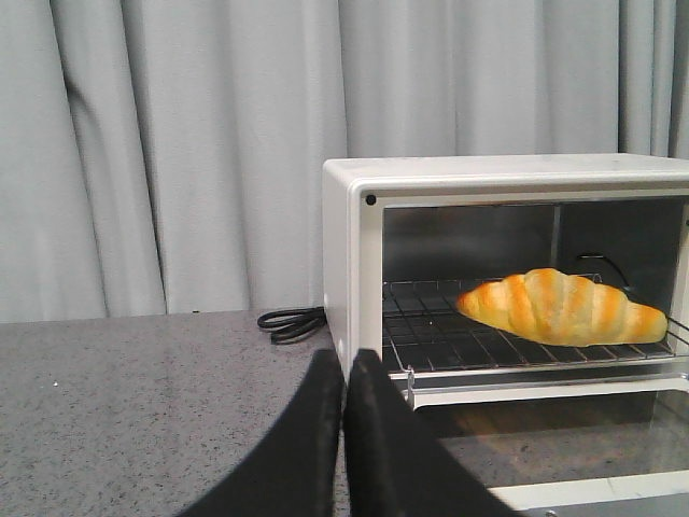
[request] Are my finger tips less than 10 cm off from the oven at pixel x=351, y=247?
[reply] no
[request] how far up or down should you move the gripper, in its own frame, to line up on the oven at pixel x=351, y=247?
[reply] 7.5 cm down
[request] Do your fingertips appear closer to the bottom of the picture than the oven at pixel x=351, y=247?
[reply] yes
